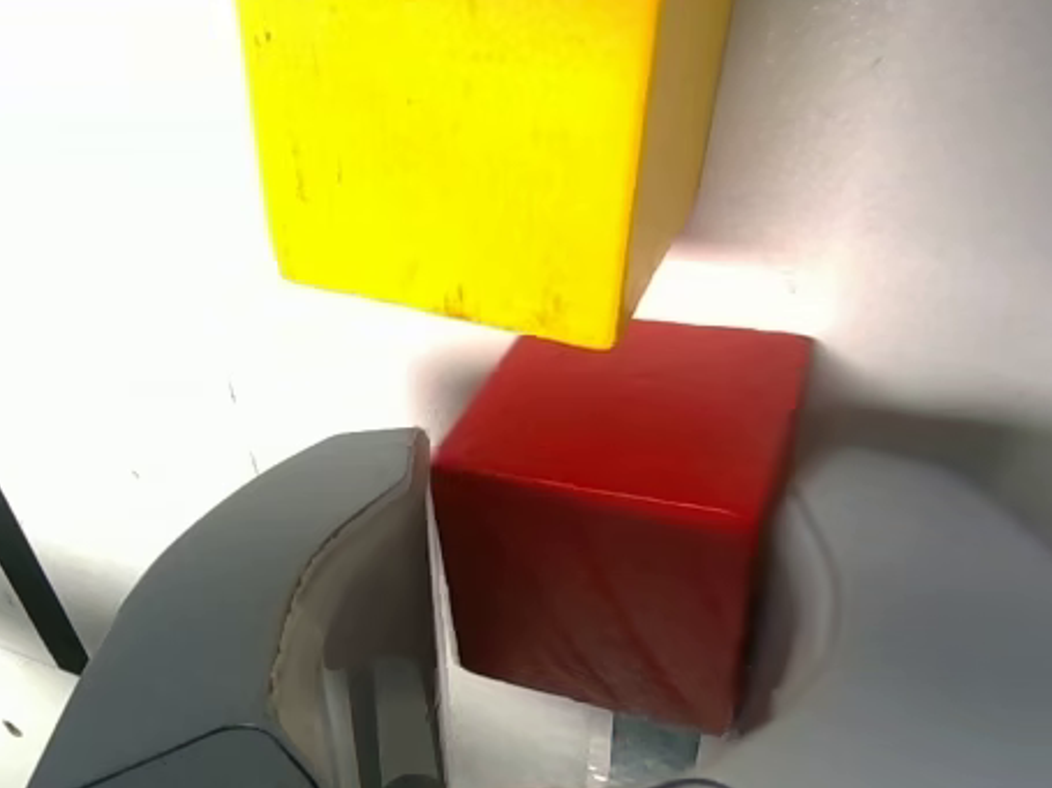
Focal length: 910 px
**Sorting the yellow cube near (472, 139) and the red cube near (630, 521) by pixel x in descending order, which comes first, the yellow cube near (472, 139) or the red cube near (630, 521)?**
the red cube

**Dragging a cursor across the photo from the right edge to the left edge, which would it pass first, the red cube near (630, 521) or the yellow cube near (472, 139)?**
the red cube

